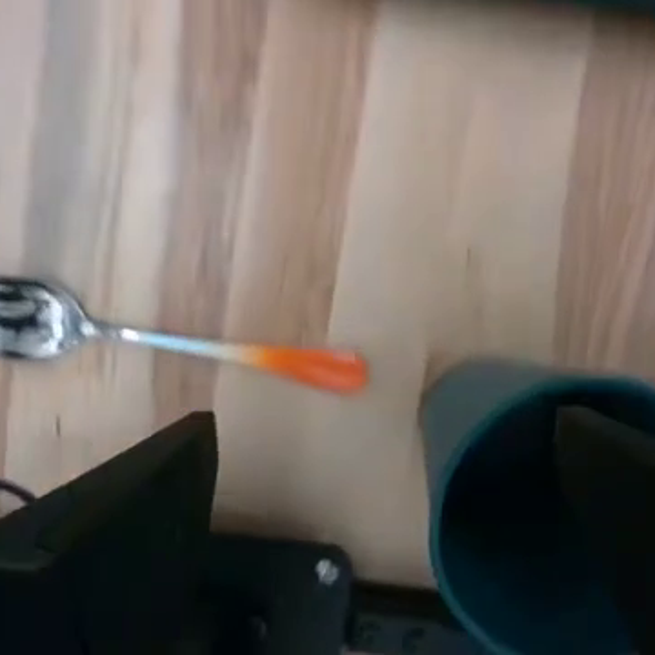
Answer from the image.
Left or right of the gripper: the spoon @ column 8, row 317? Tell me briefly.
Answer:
Left, that's it.
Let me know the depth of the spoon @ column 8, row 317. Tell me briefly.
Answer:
Roughly 9.3 in.
